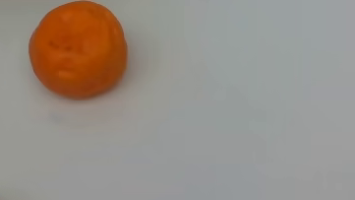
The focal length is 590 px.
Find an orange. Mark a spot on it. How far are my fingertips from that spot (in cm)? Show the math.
Where the fingertips would meet: at (143, 178), depth ≈ 12.0 cm
Orange: at (78, 48), depth ≈ 41.9 cm
Ahead = object depth - fingertip depth = 41.9 - 12.0 = 29.9 cm
Right of the fingertips ≈ -3.4 cm
Down from the fingertips ≈ -1.5 cm
Straight-line distance = √(ahead² + right² + down²) = √(29.9² + (-3.4)² + (-1.5)²) = 30.1 cm
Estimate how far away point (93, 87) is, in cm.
42.7
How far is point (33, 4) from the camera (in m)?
0.526
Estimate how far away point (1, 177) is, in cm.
41.1
